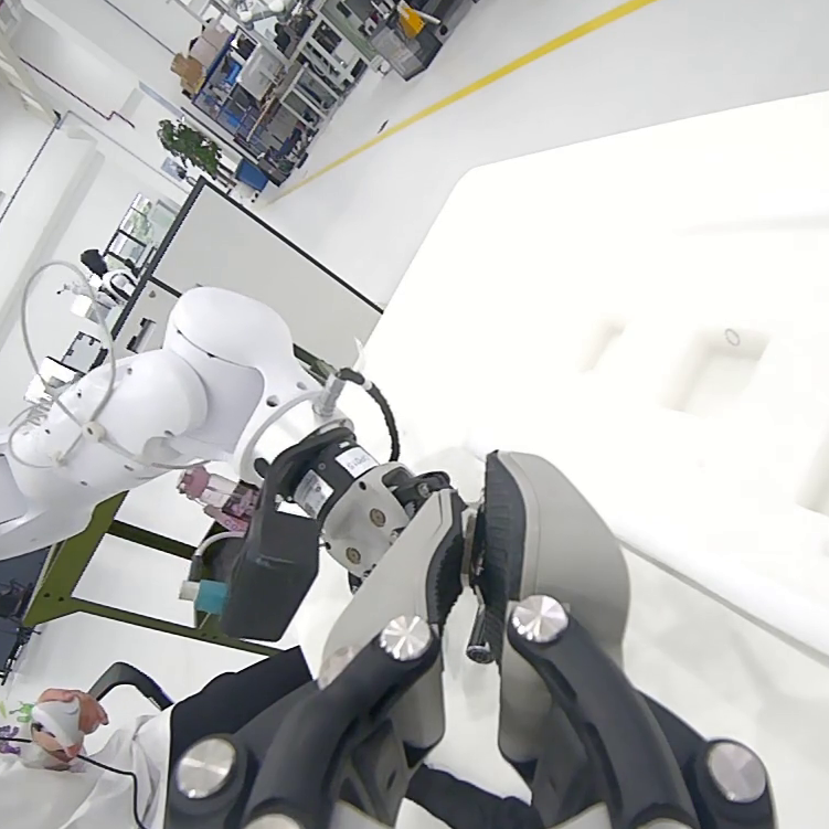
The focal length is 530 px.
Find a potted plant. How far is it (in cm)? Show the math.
Pixel: (186, 144)
Opposite edges: (158, 128), (221, 163)
Size in pixels = √((221 − 158)² + (163 − 128)²) = 72 px
Actual size ≈ 66.2 cm
Depth = focal length × actual size / size in pixels = 530 × 66.2 / 72 = 487.3 cm
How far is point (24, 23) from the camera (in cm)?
471.7
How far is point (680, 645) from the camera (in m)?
0.28
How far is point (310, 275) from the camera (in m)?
1.87
